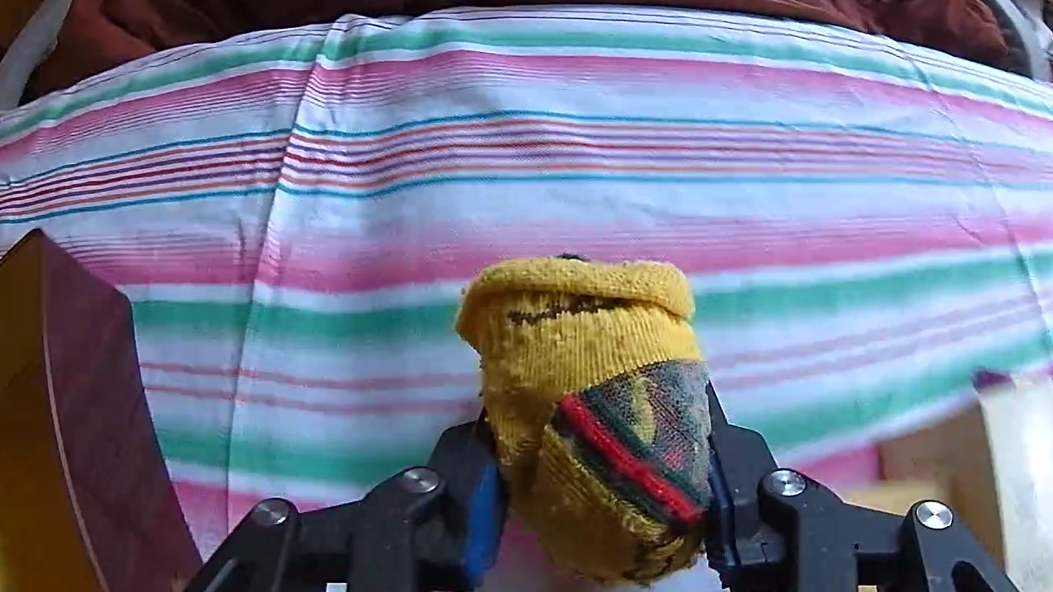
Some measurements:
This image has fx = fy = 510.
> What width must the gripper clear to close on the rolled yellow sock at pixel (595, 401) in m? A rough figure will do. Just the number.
0.04
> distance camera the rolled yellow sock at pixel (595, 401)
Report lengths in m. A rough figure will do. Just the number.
0.08
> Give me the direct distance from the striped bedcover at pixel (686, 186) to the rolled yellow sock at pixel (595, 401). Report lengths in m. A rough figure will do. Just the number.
0.12
